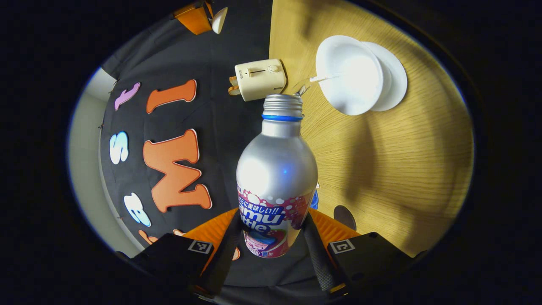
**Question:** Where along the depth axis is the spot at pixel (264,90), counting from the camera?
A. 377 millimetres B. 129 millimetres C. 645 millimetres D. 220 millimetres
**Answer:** A

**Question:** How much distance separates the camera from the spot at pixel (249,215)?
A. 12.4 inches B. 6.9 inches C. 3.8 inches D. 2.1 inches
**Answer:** C

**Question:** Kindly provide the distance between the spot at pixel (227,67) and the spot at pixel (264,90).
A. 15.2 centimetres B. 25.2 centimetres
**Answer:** B

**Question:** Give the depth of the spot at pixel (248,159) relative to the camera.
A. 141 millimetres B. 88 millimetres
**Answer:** B

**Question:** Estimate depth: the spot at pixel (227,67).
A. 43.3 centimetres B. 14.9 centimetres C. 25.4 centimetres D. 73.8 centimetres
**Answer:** A

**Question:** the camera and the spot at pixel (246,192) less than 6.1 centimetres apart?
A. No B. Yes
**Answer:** A

